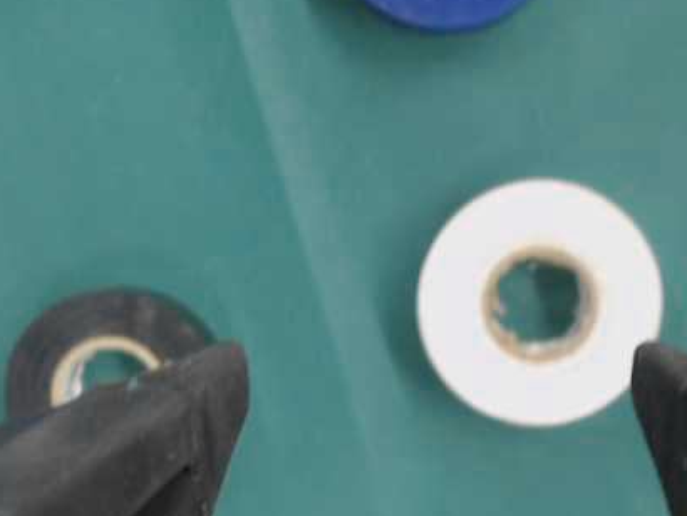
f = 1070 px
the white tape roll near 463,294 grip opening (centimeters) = 7.8
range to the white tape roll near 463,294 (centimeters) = 33.8
